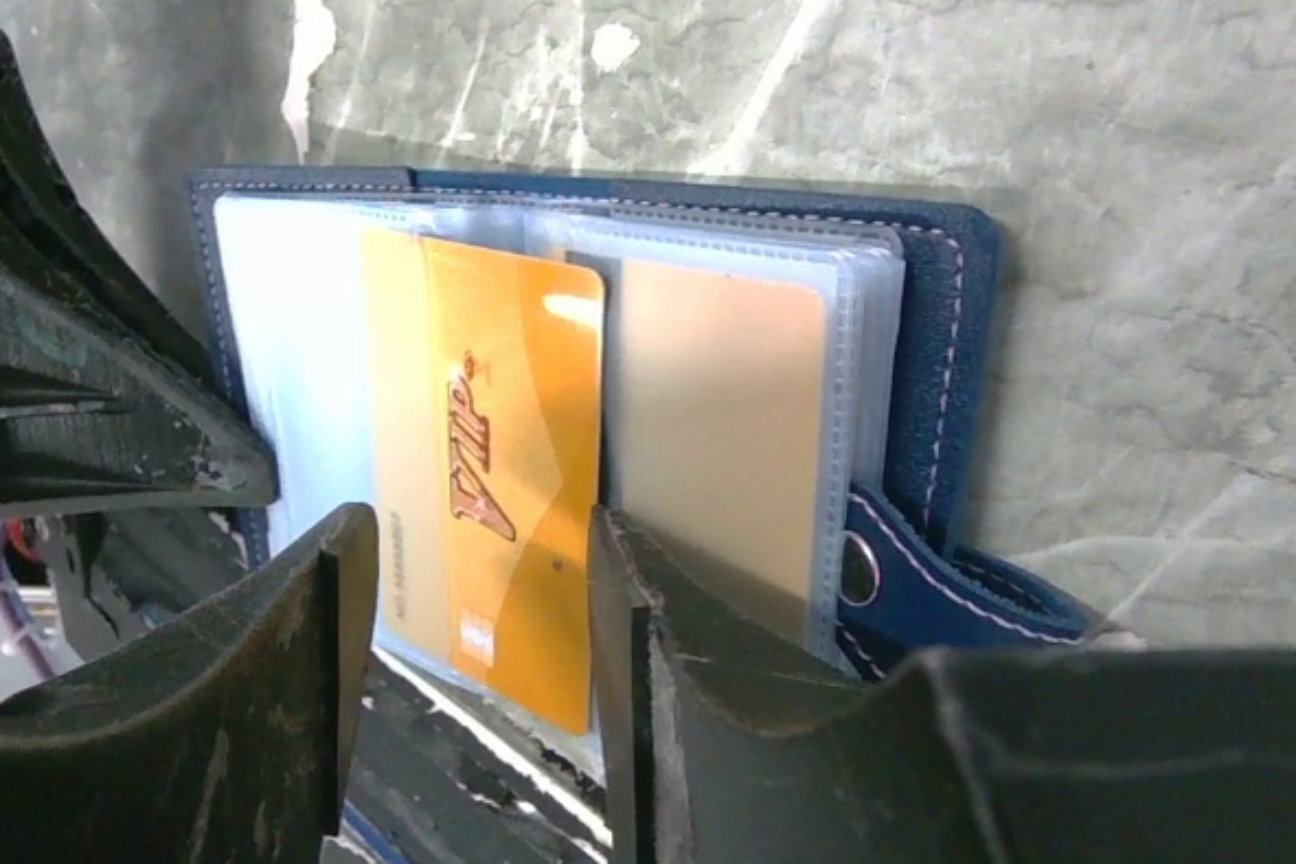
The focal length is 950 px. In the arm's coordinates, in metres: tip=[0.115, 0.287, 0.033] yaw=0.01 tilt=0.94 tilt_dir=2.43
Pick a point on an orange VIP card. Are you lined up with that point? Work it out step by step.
Orange VIP card: at (483, 441)
Where the gripper would land if lowered vertically: (544, 509)
Offset right in the image ≈ -0.014 m
Offset up in the image ≈ 0.008 m
Image right, in the arm's axes = (cos(yaw), sin(yaw)) = (cos(0.01), sin(0.01)) = (1.000, 0.010)
Image up, in the arm's axes = (-sin(yaw), cos(yaw)) = (-0.010, 1.000)
Move = offset right × image right + offset up × image up = -0.014 × (1.000, 0.010) + 0.008 × (-0.010, 1.000) = (-0.014, 0.008) m
Target = tip + move = (0.115, 0.287) + (-0.014, 0.008) = (0.101, 0.295) m
Distance to move = √((-0.014)² + 0.008²) = 0.016 m
Lined up (within 0.02 m)? 0.016 < 0.02, so yes
